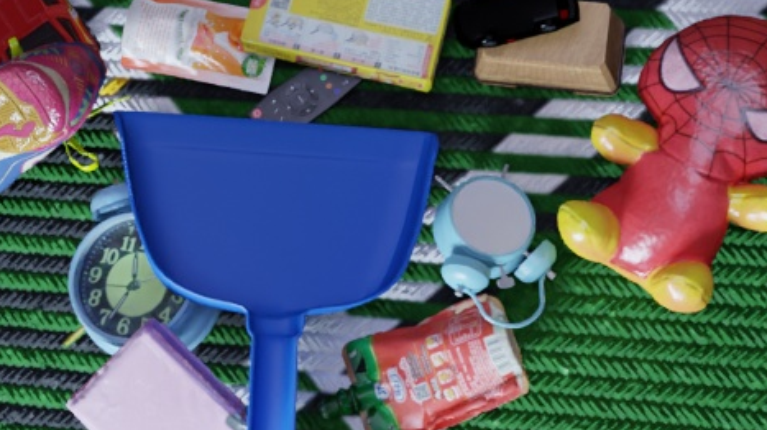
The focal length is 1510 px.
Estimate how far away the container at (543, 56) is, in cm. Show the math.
Edge pixels: (476, 50), (622, 64)
Real size ~ 11.0 cm
Apparent size = sqrt((622 - 476)**2 + (64 - 50)**2) = 147 px
Depth = focal length * real size / apparent size = 1510 * 11.0 / 147 = 113.0 cm
